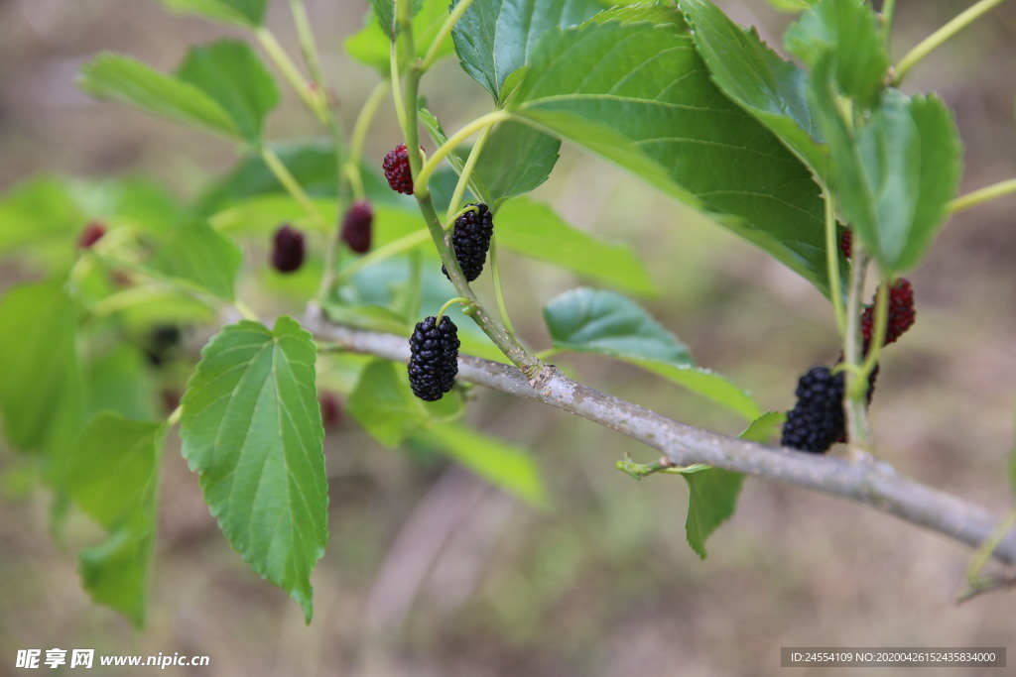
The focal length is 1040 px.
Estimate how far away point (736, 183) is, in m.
0.26
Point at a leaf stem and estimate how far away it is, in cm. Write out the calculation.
Location: (455, 143)
Opposite edges: (414, 179), (504, 111)
Size in the image = sqrt((504 - 414)^2 + (179 - 111)^2) = 113 px
Real size ≈ 2.6 cm
Depth = focal length * real size / size in the image = 1040 * 2.6 / 113 = 23.9 cm
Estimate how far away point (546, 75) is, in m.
0.23
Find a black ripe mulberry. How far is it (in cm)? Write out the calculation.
Location: (816, 412)
Opposite edges: (804, 451), (828, 368)
Size in the image = sqrt((828 - 804)^2 + (451 - 368)^2) = 86 px
Real size ≈ 2.1 cm
Depth = focal length * real size / size in the image = 1040 * 2.1 / 86 = 25.4 cm
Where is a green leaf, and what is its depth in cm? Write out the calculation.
Location: (674, 132)
Opposite edges: (549, 38), (823, 239)
Size in the image = sqrt((823 - 549)^2 + (239 - 38)^2) = 340 px
Real size ≈ 8.4 cm
Depth = focal length * real size / size in the image = 1040 * 8.4 / 340 = 25.7 cm
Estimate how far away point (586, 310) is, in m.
0.35
